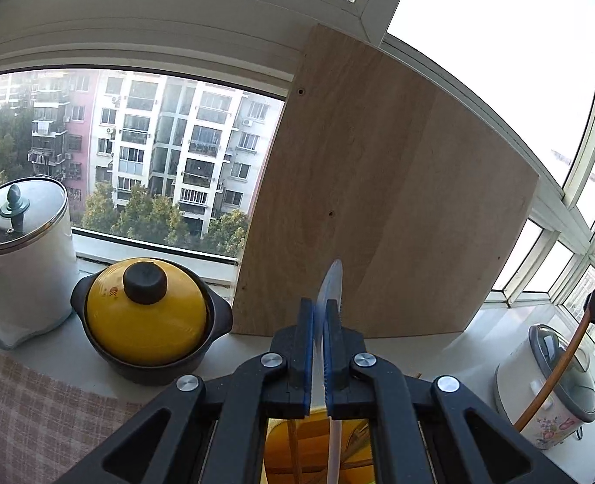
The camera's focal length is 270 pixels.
measured depth of point (305, 171)	28.9 centimeters
measured depth of point (492, 291)	75.0 centimeters
measured depth of point (350, 35)	22.4 centimeters
measured depth of point (225, 144)	36.6 centimeters
measured depth of point (281, 259)	33.4 centimeters
measured depth of point (320, 133)	27.2 centimeters
sensor-to-point (391, 283) distance	39.8 centimeters
